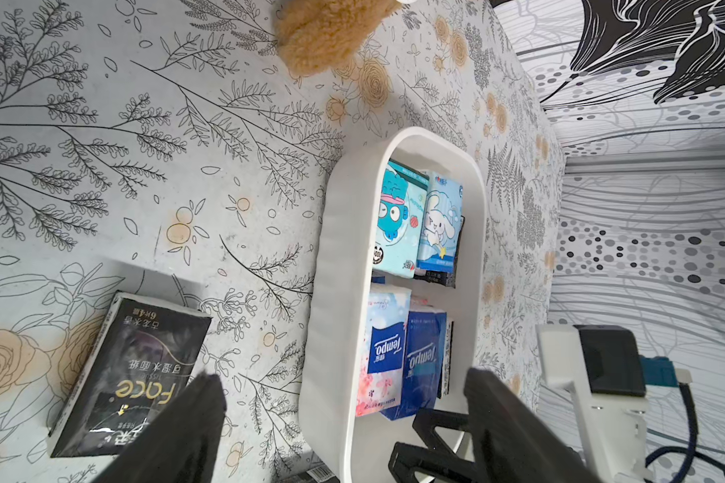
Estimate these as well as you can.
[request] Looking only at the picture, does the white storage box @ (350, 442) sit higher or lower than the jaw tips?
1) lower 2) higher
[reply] 1
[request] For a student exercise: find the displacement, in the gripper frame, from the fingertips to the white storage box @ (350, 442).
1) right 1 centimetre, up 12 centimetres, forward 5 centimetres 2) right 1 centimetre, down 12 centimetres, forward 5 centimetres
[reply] 2
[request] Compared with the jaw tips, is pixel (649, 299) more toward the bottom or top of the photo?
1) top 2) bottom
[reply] 1
